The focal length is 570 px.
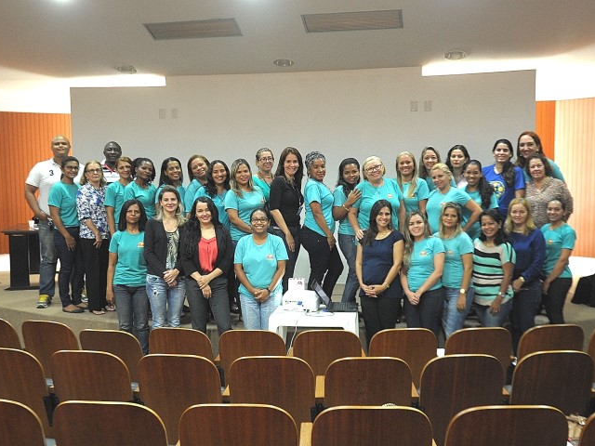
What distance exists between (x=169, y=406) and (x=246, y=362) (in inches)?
17.1

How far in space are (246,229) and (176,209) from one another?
2.03 ft

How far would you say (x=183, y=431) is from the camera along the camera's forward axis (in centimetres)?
197

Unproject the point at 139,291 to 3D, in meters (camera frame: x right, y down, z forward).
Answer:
(-1.27, 0.55, 4.57)

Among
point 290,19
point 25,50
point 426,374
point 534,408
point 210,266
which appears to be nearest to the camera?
point 534,408

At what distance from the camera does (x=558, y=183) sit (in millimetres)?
4900

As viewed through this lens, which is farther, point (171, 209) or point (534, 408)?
point (171, 209)

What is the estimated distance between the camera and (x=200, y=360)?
257 centimetres

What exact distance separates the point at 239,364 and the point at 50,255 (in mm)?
3782

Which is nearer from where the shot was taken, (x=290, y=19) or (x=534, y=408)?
(x=534, y=408)

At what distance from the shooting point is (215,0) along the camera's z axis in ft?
16.4

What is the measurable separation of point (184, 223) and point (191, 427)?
2752 millimetres

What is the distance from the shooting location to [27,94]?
357 inches

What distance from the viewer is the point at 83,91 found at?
304 inches

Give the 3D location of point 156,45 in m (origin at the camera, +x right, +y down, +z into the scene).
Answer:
(-1.55, -1.95, 6.23)

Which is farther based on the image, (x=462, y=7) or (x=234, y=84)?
(x=234, y=84)

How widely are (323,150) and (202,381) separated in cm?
516

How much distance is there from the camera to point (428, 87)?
23.6ft

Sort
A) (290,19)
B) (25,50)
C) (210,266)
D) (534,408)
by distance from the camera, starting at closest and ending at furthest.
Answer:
(534,408) < (210,266) < (290,19) < (25,50)

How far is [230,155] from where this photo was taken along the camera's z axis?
758 centimetres

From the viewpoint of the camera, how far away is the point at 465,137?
714 centimetres

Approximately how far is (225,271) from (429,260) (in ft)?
5.16

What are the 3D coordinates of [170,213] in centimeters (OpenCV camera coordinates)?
(-102, -8, 454)
